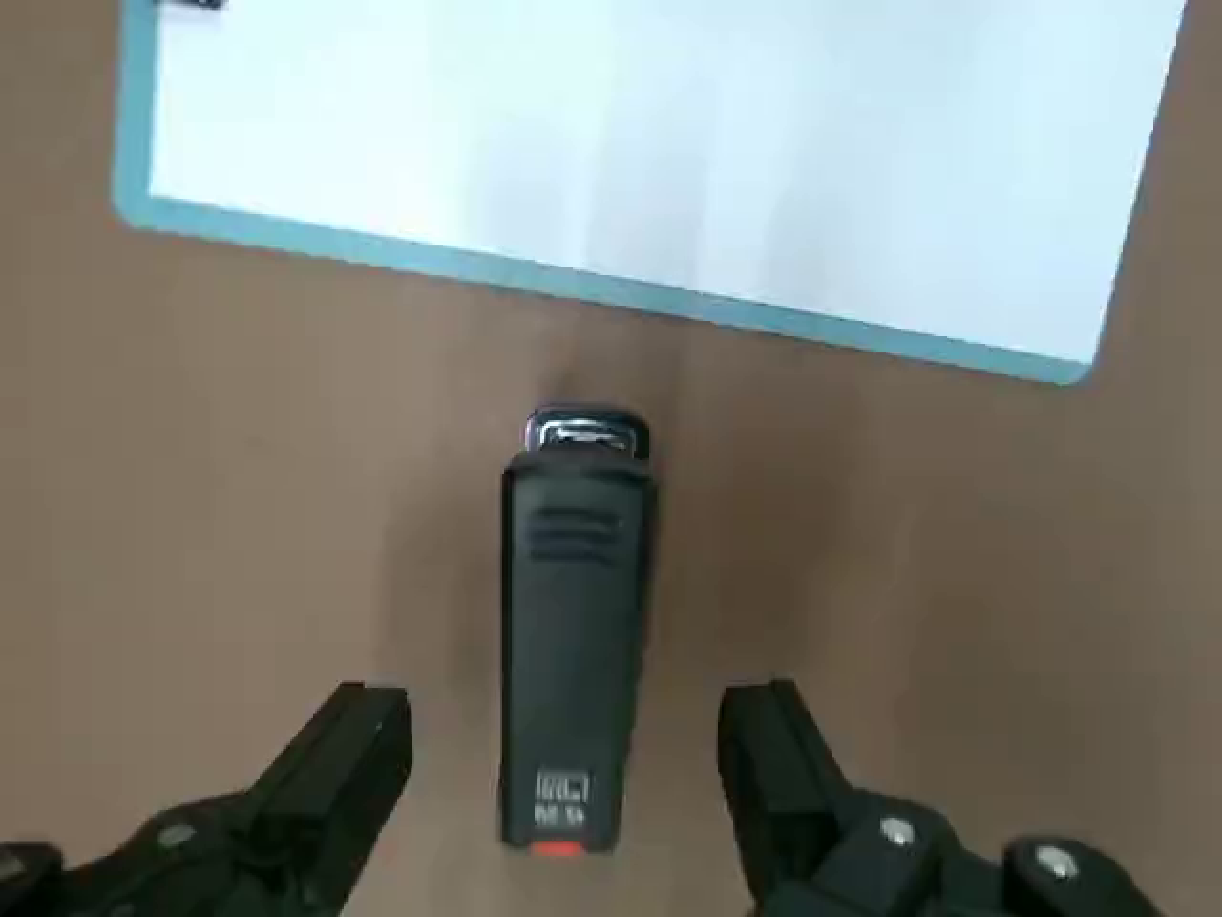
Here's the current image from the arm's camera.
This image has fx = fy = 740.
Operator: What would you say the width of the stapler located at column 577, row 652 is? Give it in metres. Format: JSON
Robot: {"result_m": 0.036}
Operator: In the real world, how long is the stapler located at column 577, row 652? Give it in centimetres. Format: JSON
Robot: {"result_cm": 12.7}
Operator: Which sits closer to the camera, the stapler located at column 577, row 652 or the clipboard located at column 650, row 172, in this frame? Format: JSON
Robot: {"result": "stapler"}
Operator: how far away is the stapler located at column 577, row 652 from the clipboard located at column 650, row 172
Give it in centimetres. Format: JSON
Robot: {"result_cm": 14.2}
